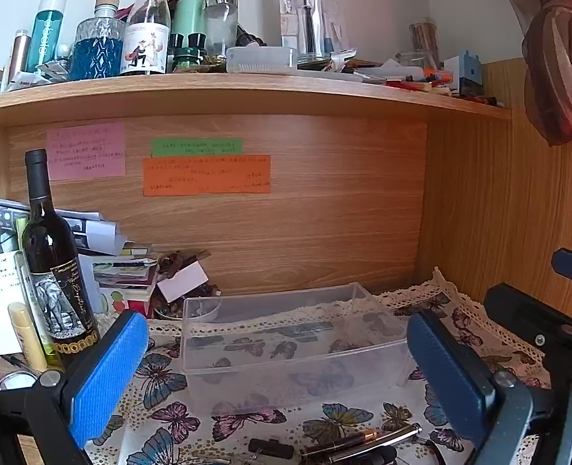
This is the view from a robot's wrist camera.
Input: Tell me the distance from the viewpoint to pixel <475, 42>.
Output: 42.3 cm.
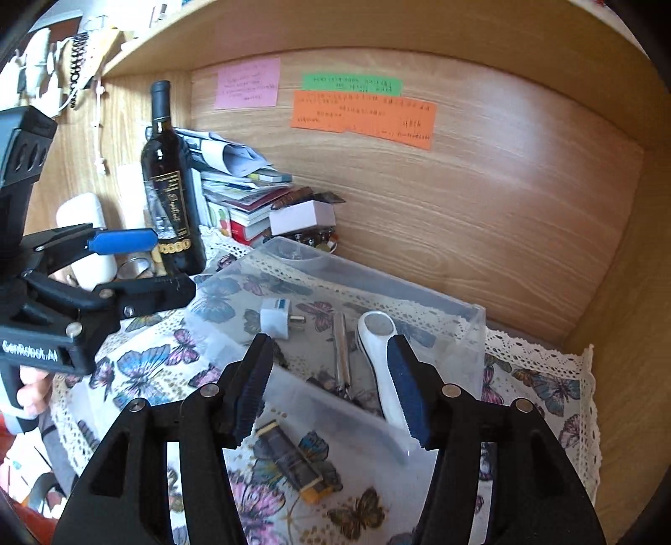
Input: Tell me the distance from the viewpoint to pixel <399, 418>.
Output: 18.5 cm.
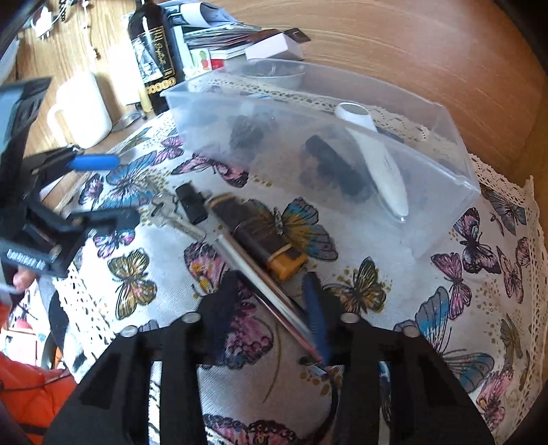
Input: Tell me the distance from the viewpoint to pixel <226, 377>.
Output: 9.3 cm.
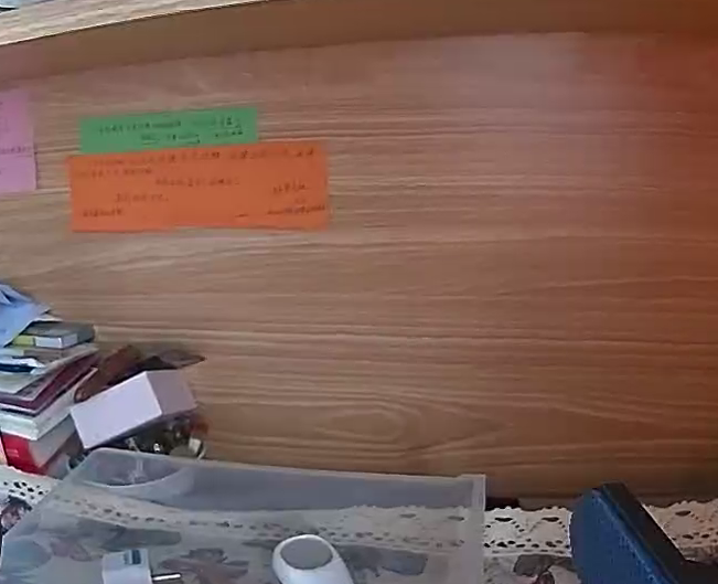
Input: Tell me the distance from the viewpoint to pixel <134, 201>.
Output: 49.4 cm.
